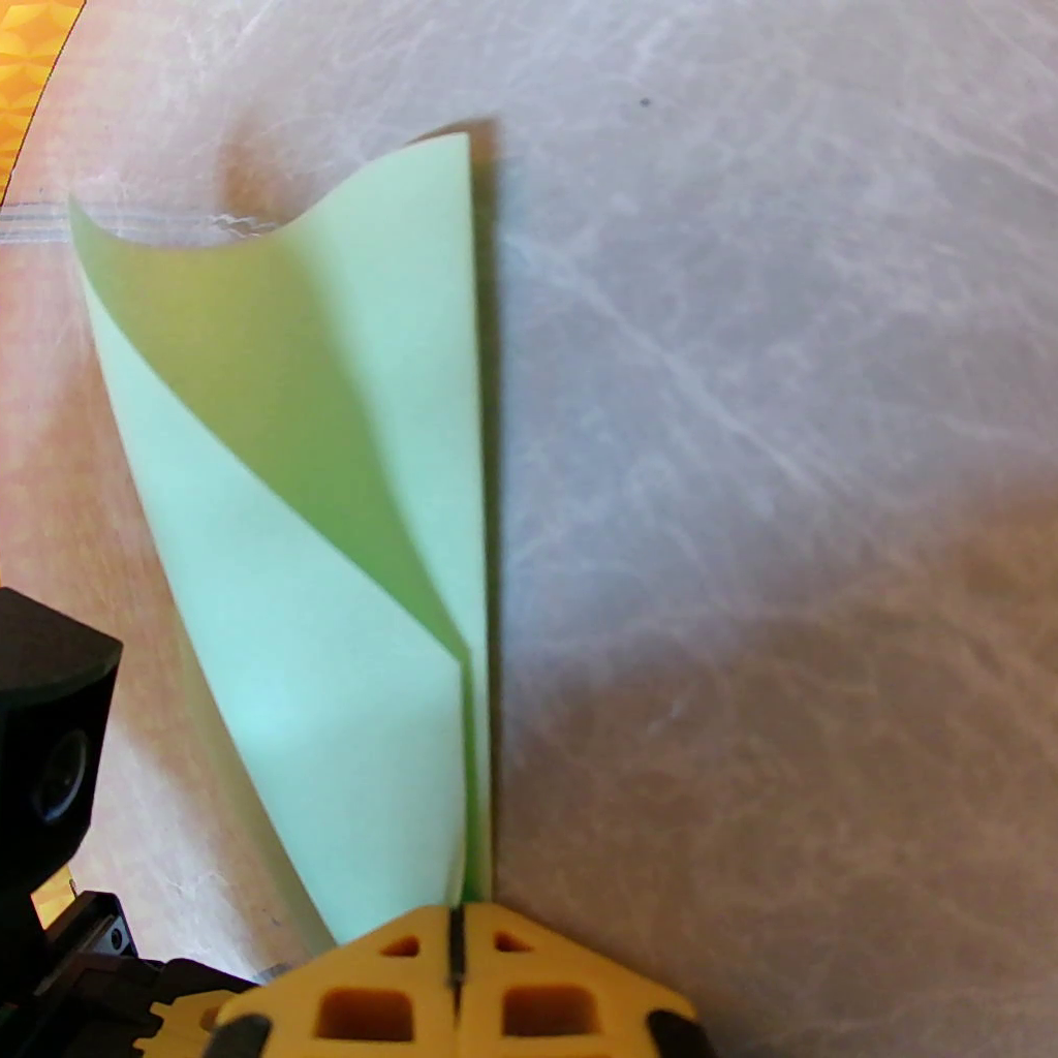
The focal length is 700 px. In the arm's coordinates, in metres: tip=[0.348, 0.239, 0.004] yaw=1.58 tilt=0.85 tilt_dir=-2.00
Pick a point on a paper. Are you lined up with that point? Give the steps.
Paper: at (292, 376)
Where the gripper would land if lowered straight down: (468, 906)
Offset right in the image ~ -0.025 m
Offset up in the image ~ 0.074 m
Image right, in the arm's axes = (cos(yaw), sin(yaw)) = (cos(1.58), sin(1.58)) = (-0.009, 1.000)
Image up, in the arm's axes = (-sin(yaw), cos(yaw)) = (-1.000, -0.009)
Move = offset right * image right + offset up * image up = -0.025 * (-0.009, 1.000) + 0.074 * (-1.000, -0.009) = (-0.074, -0.026) m
Target = tip + move = (0.348, 0.239) + (-0.074, -0.026) = (0.274, 0.213) m
Distance to move = sqrt((-0.074)**2 + (-0.026)**2) = 0.078 m
Lined up (within 0.02 m)? 0.078 >= 0.02, so no
